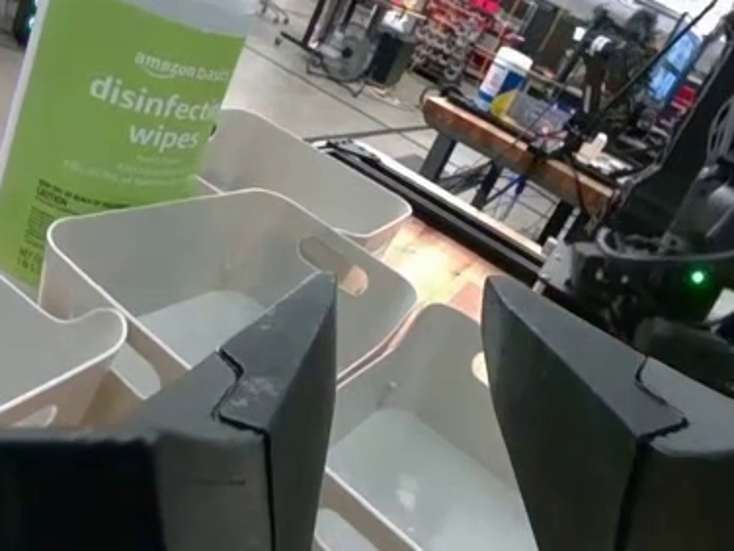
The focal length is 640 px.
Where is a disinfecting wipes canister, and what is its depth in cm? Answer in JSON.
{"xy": [147, 0], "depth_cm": 29.6}
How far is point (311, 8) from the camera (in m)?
5.086
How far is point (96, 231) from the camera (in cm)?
32.0
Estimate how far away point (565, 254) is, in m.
0.767
